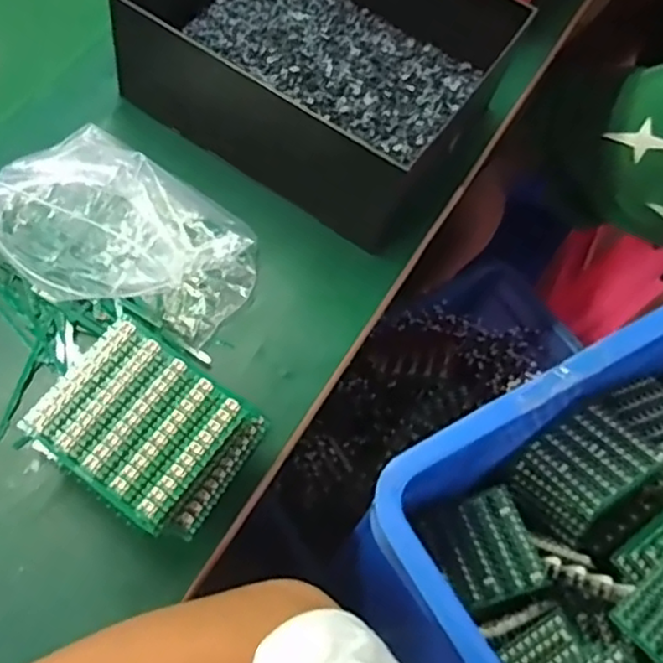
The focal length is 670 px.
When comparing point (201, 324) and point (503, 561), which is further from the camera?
point (503, 561)

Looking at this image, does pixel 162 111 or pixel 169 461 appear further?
pixel 162 111

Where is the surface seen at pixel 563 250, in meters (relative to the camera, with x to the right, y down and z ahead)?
(0.426, -0.149, 1.347)

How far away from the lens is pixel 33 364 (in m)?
0.395

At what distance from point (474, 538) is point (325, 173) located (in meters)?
0.317

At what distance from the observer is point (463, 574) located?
22.10 inches

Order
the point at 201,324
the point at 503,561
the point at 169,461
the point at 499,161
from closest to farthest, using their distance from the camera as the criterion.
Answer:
the point at 169,461, the point at 201,324, the point at 503,561, the point at 499,161

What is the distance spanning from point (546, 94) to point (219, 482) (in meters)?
0.797

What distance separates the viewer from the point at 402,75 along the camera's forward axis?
522 mm

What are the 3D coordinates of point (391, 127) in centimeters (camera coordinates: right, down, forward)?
(4.0, -14.3, 49.7)

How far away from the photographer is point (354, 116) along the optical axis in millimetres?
494

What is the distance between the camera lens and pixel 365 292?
46.9 centimetres

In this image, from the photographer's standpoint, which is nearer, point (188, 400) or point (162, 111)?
point (188, 400)

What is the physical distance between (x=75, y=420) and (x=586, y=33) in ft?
4.012

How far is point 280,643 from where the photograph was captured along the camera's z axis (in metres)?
0.293

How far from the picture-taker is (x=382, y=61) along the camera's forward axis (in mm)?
525

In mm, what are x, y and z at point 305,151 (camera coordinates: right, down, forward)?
(-22, -136, 522)

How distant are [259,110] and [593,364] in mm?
309

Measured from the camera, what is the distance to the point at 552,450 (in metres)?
0.625

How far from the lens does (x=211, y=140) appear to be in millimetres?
513

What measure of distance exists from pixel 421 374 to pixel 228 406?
0.505 metres

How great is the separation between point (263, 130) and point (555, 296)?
85.8 centimetres

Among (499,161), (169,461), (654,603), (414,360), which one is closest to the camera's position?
(169,461)
